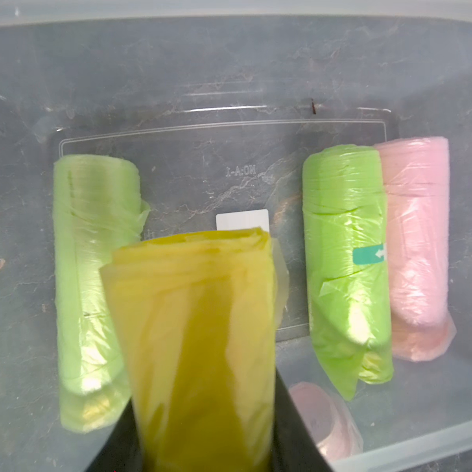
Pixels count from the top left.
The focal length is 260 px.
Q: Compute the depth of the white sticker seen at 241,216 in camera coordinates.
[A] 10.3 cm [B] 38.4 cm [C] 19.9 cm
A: [C] 19.9 cm
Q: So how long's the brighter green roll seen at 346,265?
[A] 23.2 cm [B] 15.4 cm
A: [B] 15.4 cm
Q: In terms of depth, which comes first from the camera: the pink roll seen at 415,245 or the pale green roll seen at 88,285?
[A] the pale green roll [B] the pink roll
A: [A] the pale green roll
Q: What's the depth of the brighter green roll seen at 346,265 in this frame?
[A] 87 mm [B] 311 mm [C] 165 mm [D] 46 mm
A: [C] 165 mm
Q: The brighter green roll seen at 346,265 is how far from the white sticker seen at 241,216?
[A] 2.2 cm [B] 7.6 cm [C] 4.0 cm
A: [B] 7.6 cm
